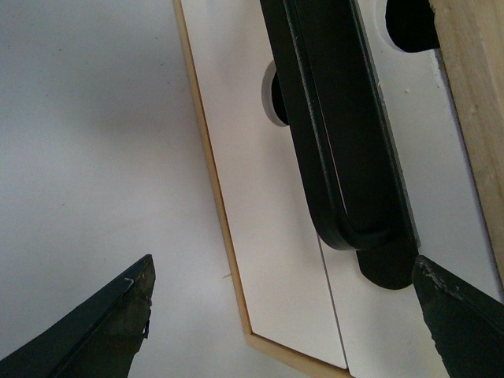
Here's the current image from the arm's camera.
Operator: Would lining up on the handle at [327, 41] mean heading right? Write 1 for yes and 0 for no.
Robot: 1
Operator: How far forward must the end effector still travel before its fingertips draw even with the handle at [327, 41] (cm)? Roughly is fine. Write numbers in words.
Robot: Seven centimetres
